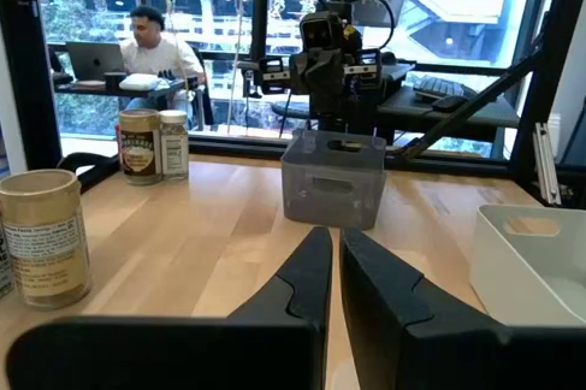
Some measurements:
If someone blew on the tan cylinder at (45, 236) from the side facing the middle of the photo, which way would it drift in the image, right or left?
left
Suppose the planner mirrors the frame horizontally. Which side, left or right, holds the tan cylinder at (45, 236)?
right
